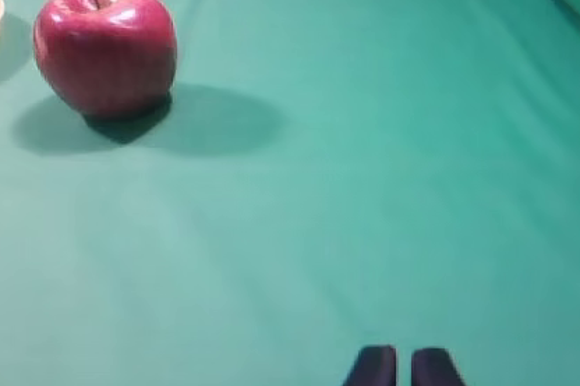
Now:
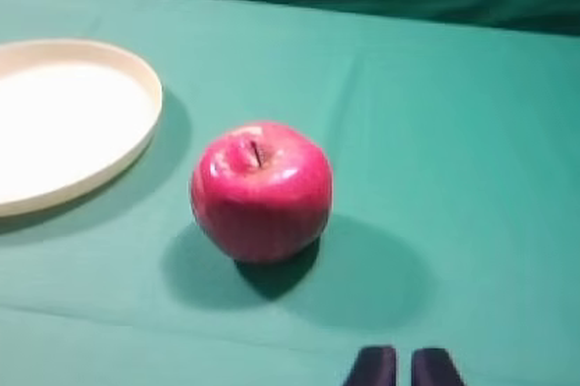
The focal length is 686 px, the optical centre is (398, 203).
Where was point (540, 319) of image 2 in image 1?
[383, 134]
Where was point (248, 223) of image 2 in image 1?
[92, 56]
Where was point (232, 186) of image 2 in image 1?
[70, 20]
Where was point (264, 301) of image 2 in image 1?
[115, 145]
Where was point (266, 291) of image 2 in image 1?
[118, 138]
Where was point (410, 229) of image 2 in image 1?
[260, 87]
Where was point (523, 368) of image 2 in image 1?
[369, 165]
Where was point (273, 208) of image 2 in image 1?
[115, 38]
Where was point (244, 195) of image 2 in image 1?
[83, 26]
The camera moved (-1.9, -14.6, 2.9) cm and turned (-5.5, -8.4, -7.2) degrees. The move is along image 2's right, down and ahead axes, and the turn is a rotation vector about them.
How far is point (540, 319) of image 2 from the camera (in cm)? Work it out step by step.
Same point in image 1: (383, 134)
Lens distortion: small
With the camera's turn undone = (383, 134) rotated by (5.5, 8.4, 7.2) degrees = (498, 71)
Shift in y = 71 - 319 = -248 px
Pixels from centre = 71 - 203 = -132 px
Depth = (focal length * move down - pixels from centre * move ahead) / shift = (686 * (-14.6) - (-132) * 2.9) / (-248) = (-10015.6 - (-382.8)) / (-248) = -9632.8 / (-248) = 38.8 cm
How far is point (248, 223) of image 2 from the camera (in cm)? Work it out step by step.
Same point in image 1: (92, 56)
Lens distortion: small
With the camera's turn undone = (92, 56) rotated by (5.5, 8.4, 7.2) degrees = (223, -36)
Shift in y = -36 - 223 = -259 px
Pixels from centre = -36 - 203 = -239 px
Depth = (focal length * move down - pixels from centre * move ahead) / shift = (686 * (-14.6) - (-239) * 2.9) / (-259) = (-10015.6 - (-693.1)) / (-259) = -9322.5 / (-259) = 36.0 cm
